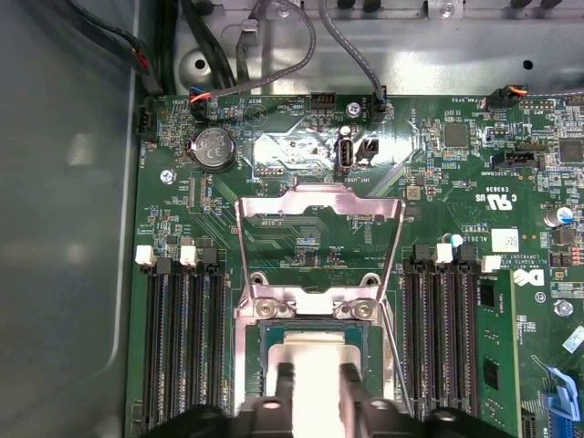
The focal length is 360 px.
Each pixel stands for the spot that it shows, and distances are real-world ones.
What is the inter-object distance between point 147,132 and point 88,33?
54mm

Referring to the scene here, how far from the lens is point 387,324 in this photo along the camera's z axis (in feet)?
0.554

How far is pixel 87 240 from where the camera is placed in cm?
14.7

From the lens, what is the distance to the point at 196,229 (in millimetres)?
181

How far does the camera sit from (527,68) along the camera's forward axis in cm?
19.9

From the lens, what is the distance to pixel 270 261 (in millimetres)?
178

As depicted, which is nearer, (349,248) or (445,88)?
(349,248)

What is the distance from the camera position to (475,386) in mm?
165

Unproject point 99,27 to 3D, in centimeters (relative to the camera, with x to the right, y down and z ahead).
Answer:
(-7.3, -7.4, 13.5)

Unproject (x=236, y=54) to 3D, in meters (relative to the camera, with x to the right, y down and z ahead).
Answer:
(-0.032, -0.097, 0.207)

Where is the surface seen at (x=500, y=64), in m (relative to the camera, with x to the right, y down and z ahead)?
(0.117, -0.089, 0.200)

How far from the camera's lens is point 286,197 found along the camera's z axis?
127 millimetres

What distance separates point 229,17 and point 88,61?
9.5 cm

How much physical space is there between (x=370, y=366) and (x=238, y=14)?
20.5 centimetres

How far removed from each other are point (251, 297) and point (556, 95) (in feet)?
0.609

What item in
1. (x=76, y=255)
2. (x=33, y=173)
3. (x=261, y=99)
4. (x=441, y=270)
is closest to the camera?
(x=33, y=173)

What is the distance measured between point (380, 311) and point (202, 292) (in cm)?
8.6

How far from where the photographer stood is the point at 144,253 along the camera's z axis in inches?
6.38

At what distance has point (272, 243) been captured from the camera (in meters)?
0.179

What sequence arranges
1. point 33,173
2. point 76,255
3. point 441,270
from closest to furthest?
1. point 33,173
2. point 76,255
3. point 441,270

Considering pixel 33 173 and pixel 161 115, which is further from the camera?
pixel 161 115

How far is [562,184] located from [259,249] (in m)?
0.155

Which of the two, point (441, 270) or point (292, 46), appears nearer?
point (441, 270)
